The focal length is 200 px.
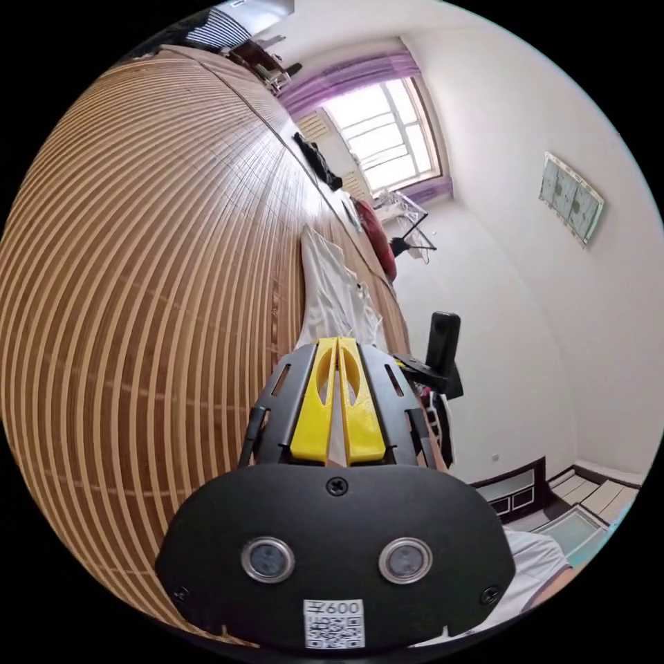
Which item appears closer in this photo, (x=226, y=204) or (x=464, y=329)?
(x=226, y=204)

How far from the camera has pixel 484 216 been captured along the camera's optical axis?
9.020 ft

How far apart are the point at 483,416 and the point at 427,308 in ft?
6.76

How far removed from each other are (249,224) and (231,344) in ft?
0.65

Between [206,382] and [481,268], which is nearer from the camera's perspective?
[206,382]

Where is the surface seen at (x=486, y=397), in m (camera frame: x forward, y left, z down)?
(2.411, -2.327, 0.911)

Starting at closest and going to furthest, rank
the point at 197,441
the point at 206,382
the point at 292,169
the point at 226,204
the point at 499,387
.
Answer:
1. the point at 197,441
2. the point at 206,382
3. the point at 226,204
4. the point at 292,169
5. the point at 499,387

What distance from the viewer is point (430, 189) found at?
10.453ft

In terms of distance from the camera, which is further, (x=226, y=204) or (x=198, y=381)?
(x=226, y=204)

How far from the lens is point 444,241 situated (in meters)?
3.33

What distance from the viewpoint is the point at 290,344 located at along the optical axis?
0.888 feet

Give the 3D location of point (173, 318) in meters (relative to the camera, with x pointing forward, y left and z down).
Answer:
(0.131, 0.136, -0.017)

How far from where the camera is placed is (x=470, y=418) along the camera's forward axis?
2.45 m

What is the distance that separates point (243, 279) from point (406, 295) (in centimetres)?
366.0

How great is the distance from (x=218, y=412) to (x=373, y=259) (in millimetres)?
1339

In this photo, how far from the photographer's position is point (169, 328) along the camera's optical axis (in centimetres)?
12.6

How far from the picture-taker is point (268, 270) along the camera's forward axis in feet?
0.89

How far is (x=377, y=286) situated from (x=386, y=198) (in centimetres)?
311.8

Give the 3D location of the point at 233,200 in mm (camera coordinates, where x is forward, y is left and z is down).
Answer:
(229, 155, -207)

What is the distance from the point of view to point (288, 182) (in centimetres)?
42.8

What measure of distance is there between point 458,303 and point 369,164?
10.380ft

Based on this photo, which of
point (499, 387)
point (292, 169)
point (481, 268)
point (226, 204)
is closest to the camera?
point (226, 204)

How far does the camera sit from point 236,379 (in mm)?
175
